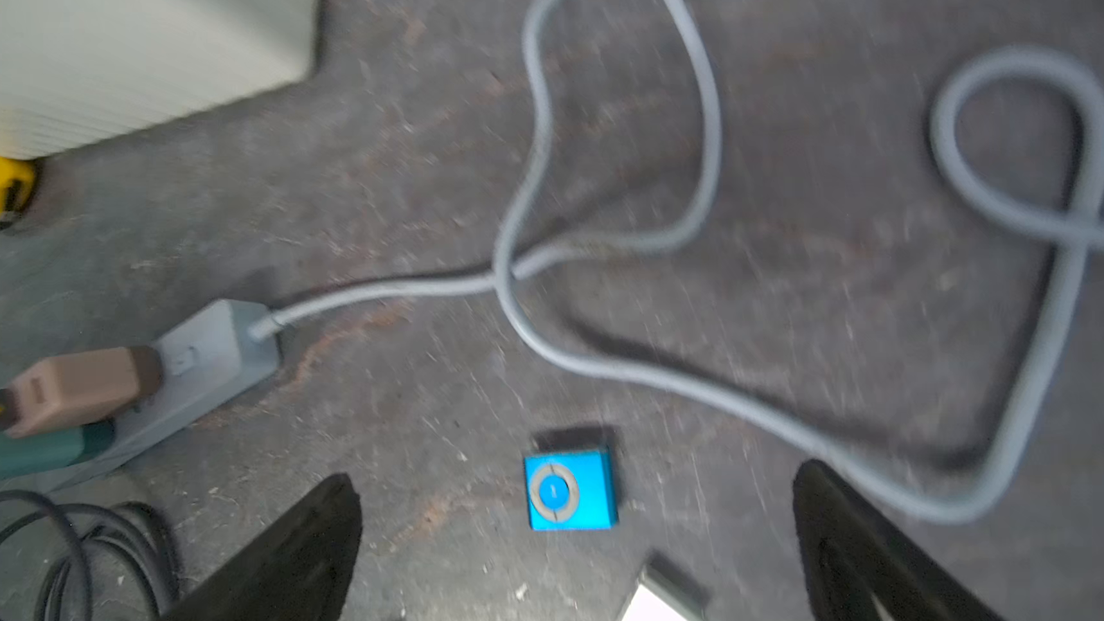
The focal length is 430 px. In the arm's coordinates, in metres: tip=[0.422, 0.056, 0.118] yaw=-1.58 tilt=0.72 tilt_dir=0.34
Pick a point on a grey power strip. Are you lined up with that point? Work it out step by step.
Grey power strip: pixel (208, 357)
Spot straight below the gripper: (638, 433)
Gap right in the image ≈ -0.235 m
Gap up in the image ≈ 0.029 m
Image right, in the arm's axes = (cos(yaw), sin(yaw)) = (cos(-1.58), sin(-1.58)) = (-0.009, -1.000)
Image up, in the arm's axes = (-sin(yaw), cos(yaw)) = (1.000, -0.009)
Move = gap right × image right + gap up × image up = -0.235 × (-0.009, -1.000) + 0.029 × (1.000, -0.009) = (0.031, 0.235) m
New position = tip + move = (0.422, 0.056) + (0.031, 0.235) = (0.453, 0.291) m
Distance to move = √(0.031² + 0.235²) = 0.237 m
Lined up (within 0.02 m)? 0.237 ≥ 0.02, so no
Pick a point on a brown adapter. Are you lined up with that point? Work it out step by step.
Brown adapter: pixel (81, 387)
Spot straight below the gripper: (638, 433)
Gap right in the image ≈ -0.269 m
Gap up in the image ≈ 0.014 m
Image right, in the arm's axes = (cos(yaw), sin(yaw)) = (cos(-1.58), sin(-1.58)) = (-0.009, -1.000)
Image up, in the arm's axes = (-sin(yaw), cos(yaw)) = (1.000, -0.009)
Move = gap right × image right + gap up × image up = -0.269 × (-0.009, -1.000) + 0.014 × (1.000, -0.009) = (0.016, 0.269) m
New position = tip + move = (0.422, 0.056) + (0.016, 0.269) = (0.438, 0.325) m
Distance to move = √(0.016² + 0.269²) = 0.269 m
Lined up (within 0.02 m)? 0.269 ≥ 0.02, so no
